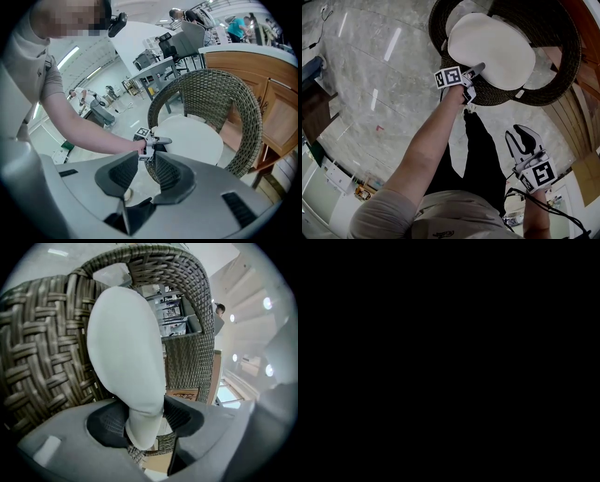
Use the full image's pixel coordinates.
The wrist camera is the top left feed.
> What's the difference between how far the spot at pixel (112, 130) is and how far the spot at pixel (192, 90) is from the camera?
about 1397 mm
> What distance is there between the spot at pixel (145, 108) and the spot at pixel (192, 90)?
about 1435 mm
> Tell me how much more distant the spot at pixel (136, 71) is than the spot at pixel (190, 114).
about 2038 mm
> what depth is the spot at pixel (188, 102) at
about 397 mm
